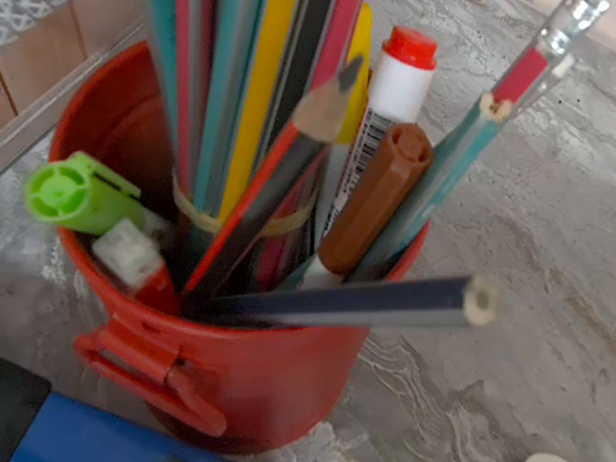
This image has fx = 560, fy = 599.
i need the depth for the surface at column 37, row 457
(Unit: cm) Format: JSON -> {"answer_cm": 17}
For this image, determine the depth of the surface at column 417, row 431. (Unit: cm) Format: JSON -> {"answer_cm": 23}
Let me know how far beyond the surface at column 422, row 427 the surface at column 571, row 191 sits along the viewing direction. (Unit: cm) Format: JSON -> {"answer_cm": 7}
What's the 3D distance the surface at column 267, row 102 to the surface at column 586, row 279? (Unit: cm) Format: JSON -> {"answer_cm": 21}
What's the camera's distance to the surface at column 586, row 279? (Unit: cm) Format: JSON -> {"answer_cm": 27}
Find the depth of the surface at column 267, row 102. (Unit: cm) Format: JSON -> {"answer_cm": 14}
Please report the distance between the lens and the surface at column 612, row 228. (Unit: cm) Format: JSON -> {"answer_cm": 29}
